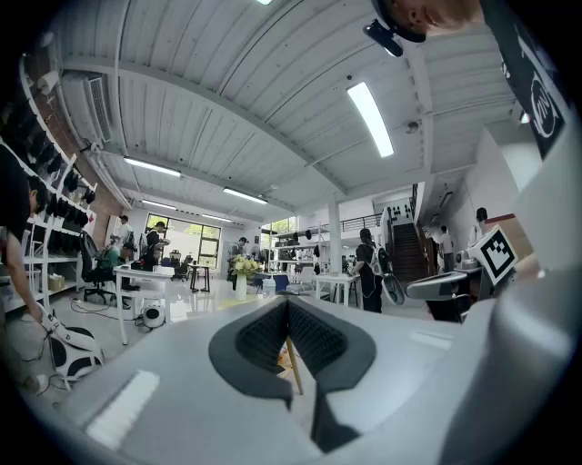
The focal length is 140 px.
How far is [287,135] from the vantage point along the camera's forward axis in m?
1.948

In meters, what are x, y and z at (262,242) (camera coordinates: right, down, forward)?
(-1.045, 0.518, 5.758)

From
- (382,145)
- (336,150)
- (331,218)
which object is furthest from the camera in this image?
(331,218)

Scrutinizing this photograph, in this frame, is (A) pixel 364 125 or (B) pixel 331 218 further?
(B) pixel 331 218

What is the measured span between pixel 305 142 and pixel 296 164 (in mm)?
629

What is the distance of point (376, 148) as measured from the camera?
198.2 centimetres

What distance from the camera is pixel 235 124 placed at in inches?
67.58

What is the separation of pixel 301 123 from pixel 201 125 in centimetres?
155.7

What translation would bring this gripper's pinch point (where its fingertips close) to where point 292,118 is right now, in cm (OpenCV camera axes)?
(7.1, -165.0, 152.9)

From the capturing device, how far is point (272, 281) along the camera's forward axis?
97.2 centimetres

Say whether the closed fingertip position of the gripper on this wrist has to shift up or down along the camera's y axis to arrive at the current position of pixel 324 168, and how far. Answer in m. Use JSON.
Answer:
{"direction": "up", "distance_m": 1.363}

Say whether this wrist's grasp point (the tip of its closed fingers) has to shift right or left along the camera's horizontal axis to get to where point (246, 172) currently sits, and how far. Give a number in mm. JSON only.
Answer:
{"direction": "left", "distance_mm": 917}

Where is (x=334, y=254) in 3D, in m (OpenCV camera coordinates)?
(1.207, 0.636, 3.355)

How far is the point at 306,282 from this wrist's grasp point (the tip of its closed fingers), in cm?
305.4

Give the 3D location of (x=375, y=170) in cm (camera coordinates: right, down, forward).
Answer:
(194.0, -131.6, 256.9)

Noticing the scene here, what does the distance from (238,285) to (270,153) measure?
92.58 inches

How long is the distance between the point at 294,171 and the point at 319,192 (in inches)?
46.05

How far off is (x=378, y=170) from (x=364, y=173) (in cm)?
33.1

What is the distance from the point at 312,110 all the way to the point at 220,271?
239.59 inches

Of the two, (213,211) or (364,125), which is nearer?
(364,125)

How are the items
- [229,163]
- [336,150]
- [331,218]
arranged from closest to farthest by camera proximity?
[336,150] → [229,163] → [331,218]

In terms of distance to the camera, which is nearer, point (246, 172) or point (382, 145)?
point (382, 145)

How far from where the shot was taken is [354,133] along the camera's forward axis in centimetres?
176.6

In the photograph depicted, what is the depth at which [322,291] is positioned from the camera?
3.310 metres

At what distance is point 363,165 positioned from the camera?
2.498 meters

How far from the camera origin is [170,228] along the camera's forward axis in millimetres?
4562

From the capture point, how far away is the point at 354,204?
833.0 cm
